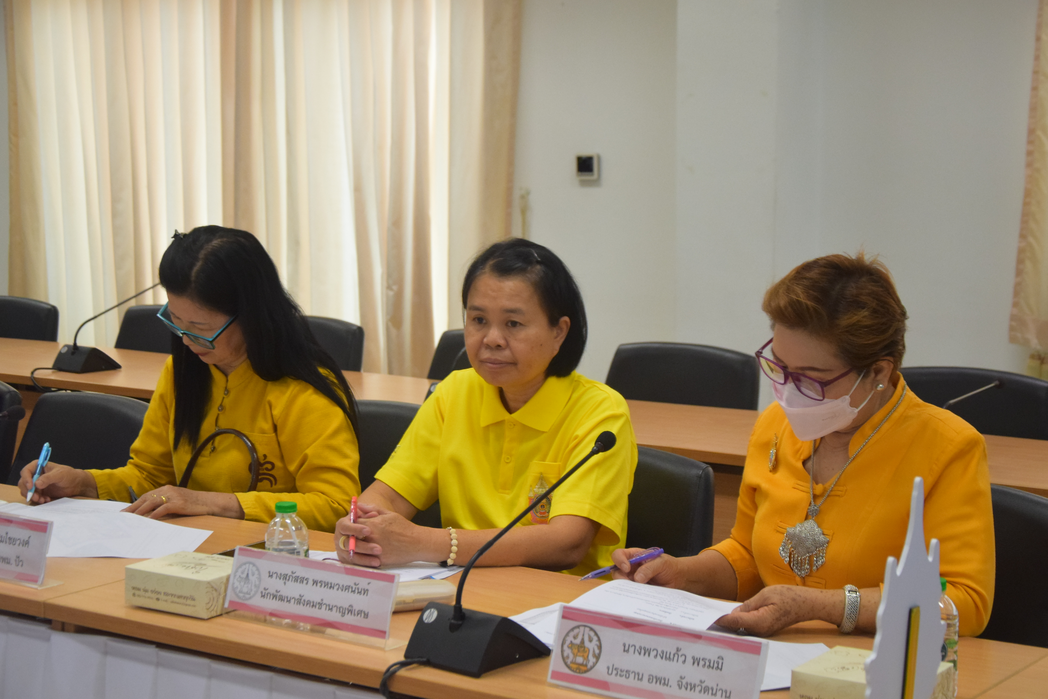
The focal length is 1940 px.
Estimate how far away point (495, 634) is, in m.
2.490
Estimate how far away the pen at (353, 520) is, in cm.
310.5
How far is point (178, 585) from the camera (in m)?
2.727
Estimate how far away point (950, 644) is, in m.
2.359
